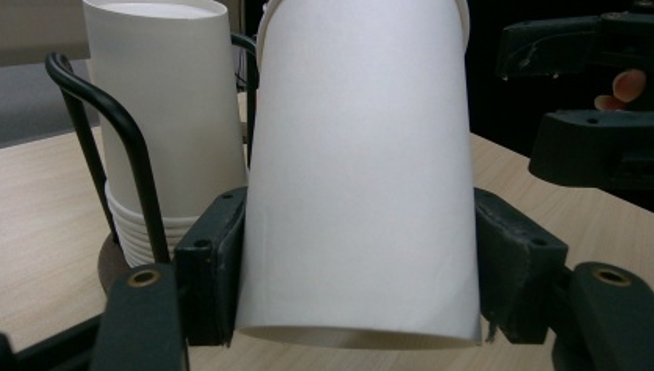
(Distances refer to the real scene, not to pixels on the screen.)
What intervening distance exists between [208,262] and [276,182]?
0.020 metres

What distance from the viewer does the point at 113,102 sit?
111 millimetres

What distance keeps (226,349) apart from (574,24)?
230 millimetres

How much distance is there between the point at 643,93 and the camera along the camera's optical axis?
0.150m

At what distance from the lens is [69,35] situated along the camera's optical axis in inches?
46.94

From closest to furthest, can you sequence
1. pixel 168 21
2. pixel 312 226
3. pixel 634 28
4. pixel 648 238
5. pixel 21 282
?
pixel 312 226, pixel 168 21, pixel 634 28, pixel 21 282, pixel 648 238

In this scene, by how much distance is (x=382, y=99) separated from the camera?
6.6 centimetres

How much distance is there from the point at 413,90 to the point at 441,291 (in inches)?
1.54

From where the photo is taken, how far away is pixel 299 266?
0.062 meters

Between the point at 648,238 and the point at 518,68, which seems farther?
the point at 648,238

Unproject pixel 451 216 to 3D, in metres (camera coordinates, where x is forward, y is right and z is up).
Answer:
(0.066, 0.024, -0.006)

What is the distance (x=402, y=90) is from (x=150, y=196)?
4.11 inches

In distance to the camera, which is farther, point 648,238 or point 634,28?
point 648,238

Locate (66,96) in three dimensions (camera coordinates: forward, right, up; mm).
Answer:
(148, -114, 39)

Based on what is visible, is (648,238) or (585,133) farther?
(648,238)

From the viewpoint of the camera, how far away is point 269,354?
0.179 metres

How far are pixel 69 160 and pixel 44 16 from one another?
4.034ft

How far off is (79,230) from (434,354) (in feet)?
0.782

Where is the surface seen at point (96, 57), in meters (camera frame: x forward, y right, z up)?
(0.130, -0.089, 0.050)

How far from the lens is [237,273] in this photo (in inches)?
3.06

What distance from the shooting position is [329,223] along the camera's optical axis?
61 millimetres

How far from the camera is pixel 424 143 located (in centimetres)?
6.7

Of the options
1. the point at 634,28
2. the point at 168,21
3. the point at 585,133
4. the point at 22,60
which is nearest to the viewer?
the point at 585,133
